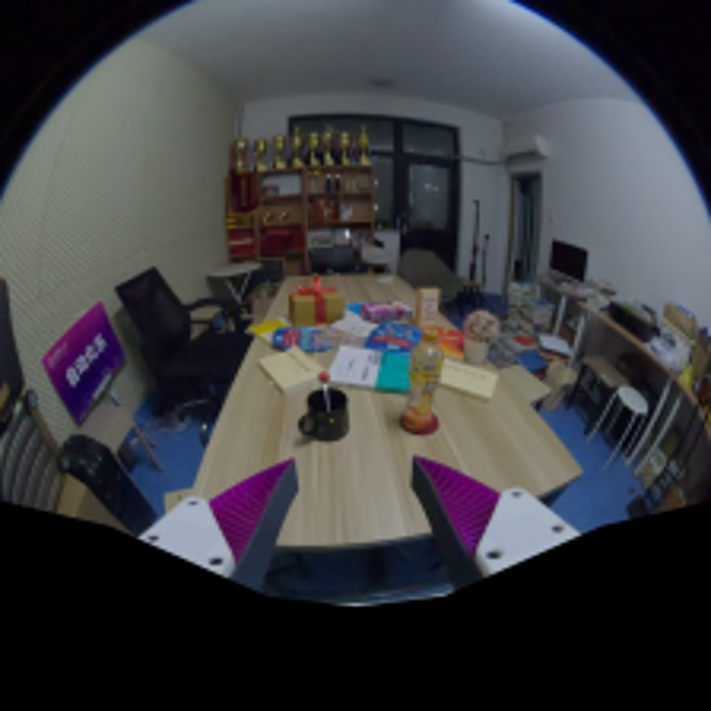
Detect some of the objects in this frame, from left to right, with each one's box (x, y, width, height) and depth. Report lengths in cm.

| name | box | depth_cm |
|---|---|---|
| black office chair | [114, 267, 137, 152] | 128.9 |
| gold trophy | [232, 140, 19, 35] | 256.7 |
| beige notebook | [260, 346, 67, 44] | 77.9 |
| gold gift box | [289, 292, 57, 35] | 103.3 |
| black mug | [298, 387, 51, 54] | 54.6 |
| black office chair | [308, 244, 57, 29] | 250.5 |
| teal book | [375, 352, 34, 42] | 80.7 |
| beige notebook | [441, 359, 57, 41] | 75.3 |
| black computer monitor | [549, 241, 38, 41] | 217.7 |

